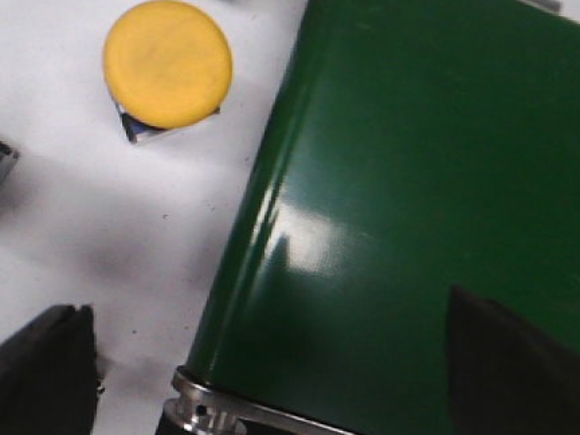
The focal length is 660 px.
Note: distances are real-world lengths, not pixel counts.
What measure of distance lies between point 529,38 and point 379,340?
0.365 feet

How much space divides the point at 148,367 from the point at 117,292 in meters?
0.033

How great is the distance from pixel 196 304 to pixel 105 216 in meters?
0.051

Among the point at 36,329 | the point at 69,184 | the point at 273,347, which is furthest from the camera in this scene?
the point at 69,184

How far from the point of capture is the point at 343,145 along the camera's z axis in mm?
208

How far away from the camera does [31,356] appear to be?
3.58 inches

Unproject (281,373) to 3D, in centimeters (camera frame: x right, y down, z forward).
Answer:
(-0.3, 4.8, 20.5)

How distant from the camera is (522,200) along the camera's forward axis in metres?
0.222

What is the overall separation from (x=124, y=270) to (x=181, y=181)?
42 mm

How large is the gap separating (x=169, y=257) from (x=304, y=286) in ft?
0.262

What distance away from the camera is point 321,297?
208mm

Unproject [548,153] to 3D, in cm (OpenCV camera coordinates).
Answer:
(8.6, -2.1, 22.3)

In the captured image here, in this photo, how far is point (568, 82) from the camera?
0.224 metres

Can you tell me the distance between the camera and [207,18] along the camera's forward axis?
195mm

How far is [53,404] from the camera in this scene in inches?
3.81

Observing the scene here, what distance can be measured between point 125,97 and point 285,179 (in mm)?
54

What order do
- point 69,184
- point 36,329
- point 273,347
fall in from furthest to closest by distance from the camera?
point 69,184, point 273,347, point 36,329

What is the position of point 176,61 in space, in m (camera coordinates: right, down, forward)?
(-0.034, -0.046, 0.193)

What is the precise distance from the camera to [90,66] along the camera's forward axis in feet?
0.846

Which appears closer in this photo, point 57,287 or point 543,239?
point 543,239

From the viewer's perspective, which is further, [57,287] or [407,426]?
[57,287]

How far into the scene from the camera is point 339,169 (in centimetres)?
20.8

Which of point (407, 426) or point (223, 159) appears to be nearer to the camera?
point (407, 426)
